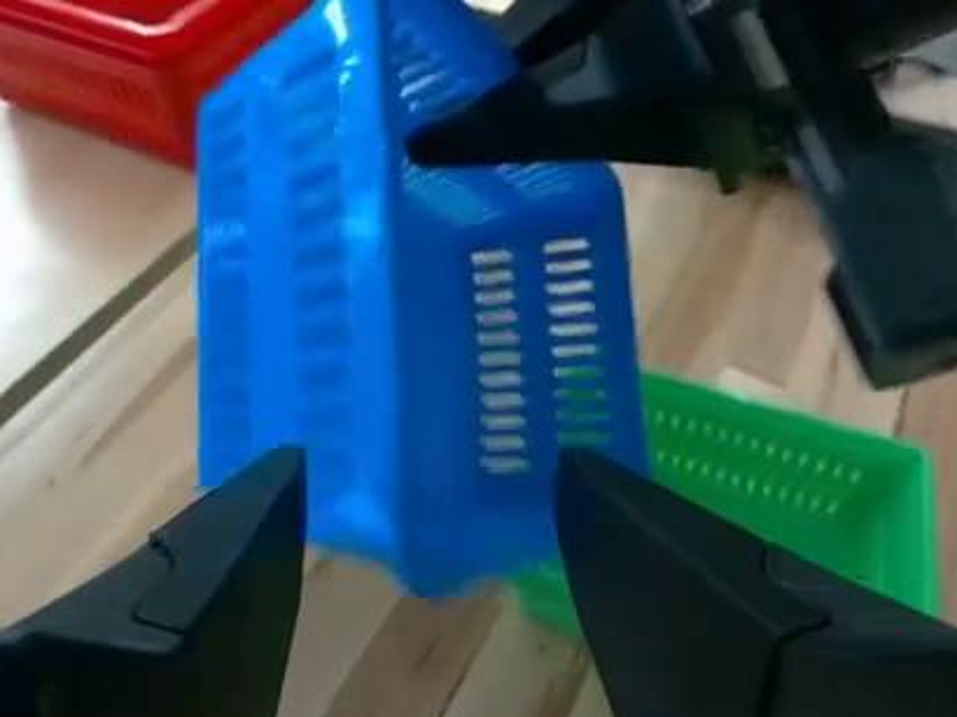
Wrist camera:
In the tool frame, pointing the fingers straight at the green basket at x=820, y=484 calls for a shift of 7.5 inches to the right and 4.6 inches down.
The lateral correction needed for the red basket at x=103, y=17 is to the left.
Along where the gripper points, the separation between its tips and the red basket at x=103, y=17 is 8.4 inches.
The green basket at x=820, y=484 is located 11.9 inches from the end effector's fingertips.
